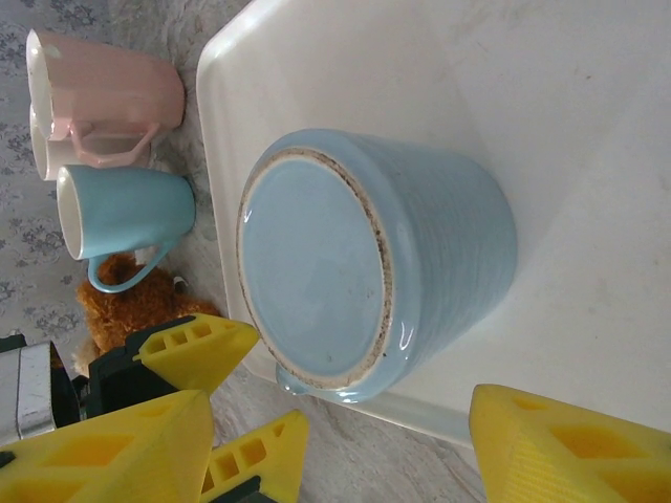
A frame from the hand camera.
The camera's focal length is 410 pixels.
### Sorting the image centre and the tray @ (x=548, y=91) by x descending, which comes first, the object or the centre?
the object

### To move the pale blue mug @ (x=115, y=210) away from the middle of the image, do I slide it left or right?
left

